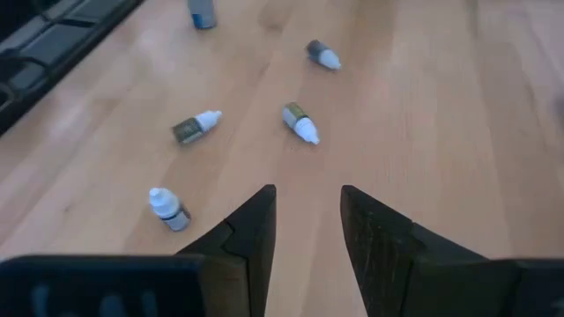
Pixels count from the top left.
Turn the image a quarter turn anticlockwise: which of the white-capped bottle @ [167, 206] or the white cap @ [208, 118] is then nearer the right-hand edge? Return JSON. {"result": "the white-capped bottle"}
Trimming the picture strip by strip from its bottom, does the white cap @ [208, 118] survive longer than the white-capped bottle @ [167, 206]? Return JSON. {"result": "yes"}
